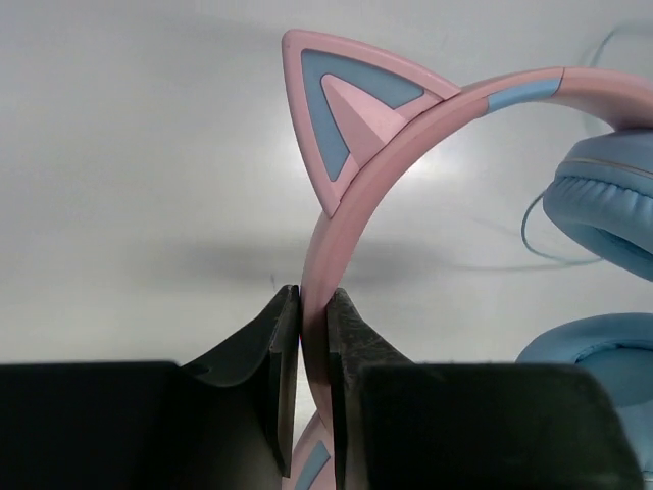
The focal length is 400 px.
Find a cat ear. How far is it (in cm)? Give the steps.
Location: (342, 112)
Edge pixels: (284, 38), (386, 143)
Apparent size = sqrt((386 - 284)**2 + (143 - 38)**2) = 146 px
Actual size ~ 4.3 cm
Distance from the camera = focal length * actual size / apparent size = 400 * 4.3 / 146 = 11.8 cm
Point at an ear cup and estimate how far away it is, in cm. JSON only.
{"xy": [602, 204], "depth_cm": 13.2}
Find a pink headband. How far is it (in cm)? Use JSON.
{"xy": [408, 133], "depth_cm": 11.6}
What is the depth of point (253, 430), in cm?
6.2
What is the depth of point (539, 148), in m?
0.344
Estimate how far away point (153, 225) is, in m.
0.284
